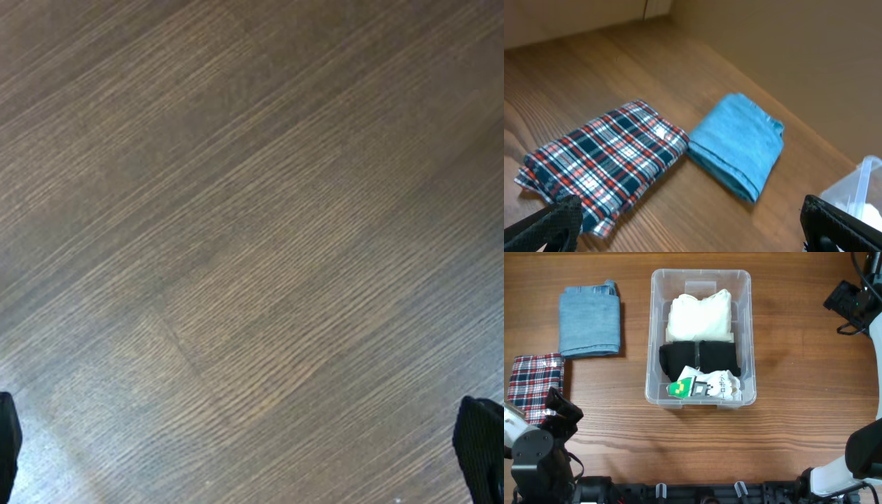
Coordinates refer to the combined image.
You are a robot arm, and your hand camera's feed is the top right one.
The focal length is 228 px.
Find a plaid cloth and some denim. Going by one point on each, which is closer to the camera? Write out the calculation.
Plaid cloth: at (605, 161), depth ≈ 33.3 cm
Denim: at (739, 142), depth ≈ 45.5 cm
Compare the depths: 33.3 < 45.5
Closer: plaid cloth
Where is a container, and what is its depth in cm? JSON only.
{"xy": [874, 189], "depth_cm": 44.6}
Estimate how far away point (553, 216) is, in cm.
7.7
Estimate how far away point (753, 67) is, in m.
0.672
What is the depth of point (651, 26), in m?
0.687
